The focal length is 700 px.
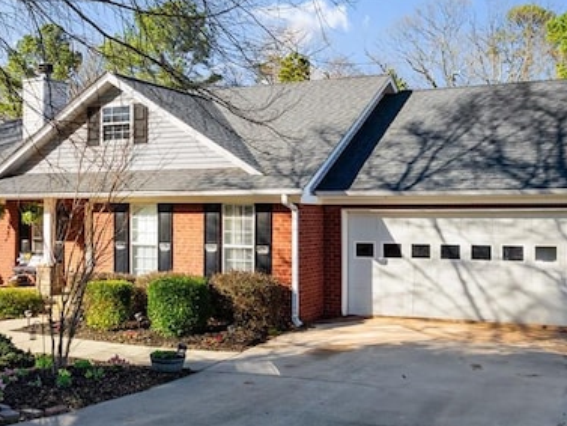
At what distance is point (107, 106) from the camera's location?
54.8 feet

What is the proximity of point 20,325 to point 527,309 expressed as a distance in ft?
32.6

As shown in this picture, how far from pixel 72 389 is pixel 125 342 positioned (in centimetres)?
353

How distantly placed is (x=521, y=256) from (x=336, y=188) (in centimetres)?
387

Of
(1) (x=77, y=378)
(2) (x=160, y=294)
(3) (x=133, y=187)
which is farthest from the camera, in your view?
(3) (x=133, y=187)

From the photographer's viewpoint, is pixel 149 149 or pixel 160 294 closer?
pixel 160 294

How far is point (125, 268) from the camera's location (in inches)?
651

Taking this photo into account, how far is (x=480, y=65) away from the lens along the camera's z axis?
32961mm

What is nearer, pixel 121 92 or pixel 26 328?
pixel 26 328

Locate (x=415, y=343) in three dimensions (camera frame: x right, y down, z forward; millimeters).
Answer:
(2280, 2254, 12029)

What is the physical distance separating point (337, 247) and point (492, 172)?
3610 mm

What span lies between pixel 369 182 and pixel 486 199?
2.35m

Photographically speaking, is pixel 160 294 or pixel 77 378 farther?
pixel 160 294

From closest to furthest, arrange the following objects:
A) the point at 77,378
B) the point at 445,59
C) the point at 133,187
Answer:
the point at 77,378, the point at 133,187, the point at 445,59

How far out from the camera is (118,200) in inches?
500

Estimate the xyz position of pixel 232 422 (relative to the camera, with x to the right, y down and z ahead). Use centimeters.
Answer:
(-54, 223, 749)

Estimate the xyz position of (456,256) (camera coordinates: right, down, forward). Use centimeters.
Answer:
(350, 88, 1413)

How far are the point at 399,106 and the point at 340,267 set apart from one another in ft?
16.2

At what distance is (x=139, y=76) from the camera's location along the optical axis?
257 inches

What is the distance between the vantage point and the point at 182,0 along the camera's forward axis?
5516 millimetres

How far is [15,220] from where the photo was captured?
1898 centimetres

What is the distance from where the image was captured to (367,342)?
12.2 m

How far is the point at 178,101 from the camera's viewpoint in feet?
54.8
